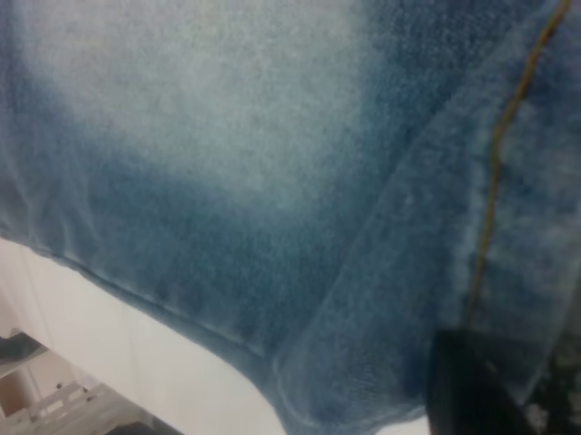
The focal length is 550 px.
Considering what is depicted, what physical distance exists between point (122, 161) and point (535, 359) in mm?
160

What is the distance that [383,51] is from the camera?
0.390 ft

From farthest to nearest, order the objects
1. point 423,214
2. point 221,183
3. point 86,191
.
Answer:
point 86,191 → point 221,183 → point 423,214

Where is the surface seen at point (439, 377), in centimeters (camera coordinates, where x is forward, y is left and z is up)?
(11.4, -3.0, -3.3)

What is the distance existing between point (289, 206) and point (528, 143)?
0.069m

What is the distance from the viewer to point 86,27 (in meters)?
0.196

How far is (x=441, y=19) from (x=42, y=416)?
152.6cm

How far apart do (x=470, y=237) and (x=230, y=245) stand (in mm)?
86

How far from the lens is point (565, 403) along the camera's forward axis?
120mm

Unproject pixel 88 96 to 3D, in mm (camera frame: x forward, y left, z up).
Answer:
(213, 77, 46)

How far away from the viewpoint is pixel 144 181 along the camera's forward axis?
0.208 meters

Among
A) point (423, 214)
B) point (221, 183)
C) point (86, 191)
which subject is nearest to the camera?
point (423, 214)

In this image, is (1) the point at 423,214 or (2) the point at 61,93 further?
(2) the point at 61,93

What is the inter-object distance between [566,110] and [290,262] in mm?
87

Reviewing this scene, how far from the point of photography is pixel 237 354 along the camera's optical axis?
0.626ft

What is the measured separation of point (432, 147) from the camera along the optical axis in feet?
0.387

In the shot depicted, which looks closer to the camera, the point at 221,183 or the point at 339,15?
the point at 339,15

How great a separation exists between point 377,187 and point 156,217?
0.106 metres

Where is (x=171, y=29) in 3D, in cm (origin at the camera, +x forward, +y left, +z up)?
(16.6, 3.5, 5.6)

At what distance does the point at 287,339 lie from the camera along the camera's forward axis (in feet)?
0.560

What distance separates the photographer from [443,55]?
4.43 inches

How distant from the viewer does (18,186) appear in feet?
0.928

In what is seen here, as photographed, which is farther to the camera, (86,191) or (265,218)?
(86,191)
